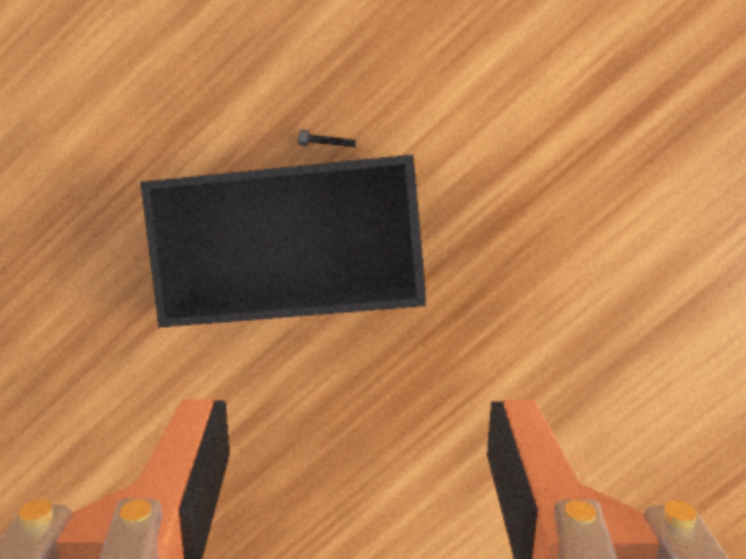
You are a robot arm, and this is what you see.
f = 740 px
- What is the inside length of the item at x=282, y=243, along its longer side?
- 7.6 centimeters.
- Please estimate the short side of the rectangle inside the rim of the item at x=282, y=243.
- 3.9 centimeters.
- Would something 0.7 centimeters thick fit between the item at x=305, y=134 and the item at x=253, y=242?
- No.
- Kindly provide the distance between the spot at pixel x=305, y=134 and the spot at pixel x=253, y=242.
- 3.9 centimeters.
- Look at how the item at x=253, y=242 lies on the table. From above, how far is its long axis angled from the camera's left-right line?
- 5 degrees.
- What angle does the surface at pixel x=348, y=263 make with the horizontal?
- 0 degrees.
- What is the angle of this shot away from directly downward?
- 9 degrees.
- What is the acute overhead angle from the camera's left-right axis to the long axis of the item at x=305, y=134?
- 7 degrees.
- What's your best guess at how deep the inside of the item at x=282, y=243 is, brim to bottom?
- 2.6 centimeters.
